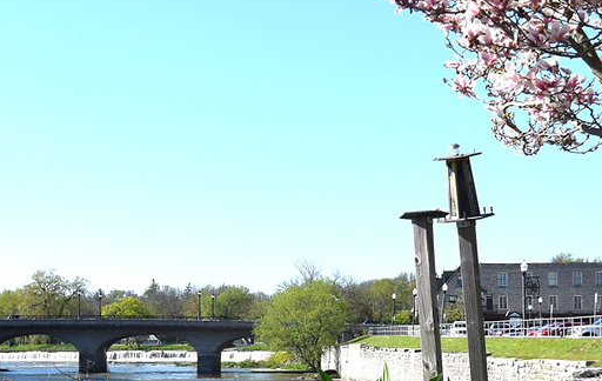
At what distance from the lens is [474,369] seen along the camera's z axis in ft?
26.3

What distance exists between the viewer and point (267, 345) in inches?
2362

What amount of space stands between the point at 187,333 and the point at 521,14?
61283 millimetres

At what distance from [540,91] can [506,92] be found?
331 millimetres

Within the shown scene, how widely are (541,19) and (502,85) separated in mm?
1129

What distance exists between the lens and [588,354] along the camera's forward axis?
29690 millimetres

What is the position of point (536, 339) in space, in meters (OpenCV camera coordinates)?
(8.95, 5.65, 36.98)

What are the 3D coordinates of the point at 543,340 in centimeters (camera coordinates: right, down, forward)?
(898, 554, 3601)

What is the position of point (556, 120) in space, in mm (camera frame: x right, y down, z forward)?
(2105, -572, 8137)

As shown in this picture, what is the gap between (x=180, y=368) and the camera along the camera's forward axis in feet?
256

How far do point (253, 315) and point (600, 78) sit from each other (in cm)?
7008

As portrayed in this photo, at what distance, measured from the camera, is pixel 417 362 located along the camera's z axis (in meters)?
37.9

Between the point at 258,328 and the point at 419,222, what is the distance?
5155 centimetres

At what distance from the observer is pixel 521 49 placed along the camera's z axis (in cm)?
735

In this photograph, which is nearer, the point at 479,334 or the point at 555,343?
the point at 479,334

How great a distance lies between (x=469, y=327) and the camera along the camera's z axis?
26.3ft

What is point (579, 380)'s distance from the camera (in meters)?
21.8

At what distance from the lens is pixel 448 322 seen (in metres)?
65.3

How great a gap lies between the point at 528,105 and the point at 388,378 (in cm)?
366
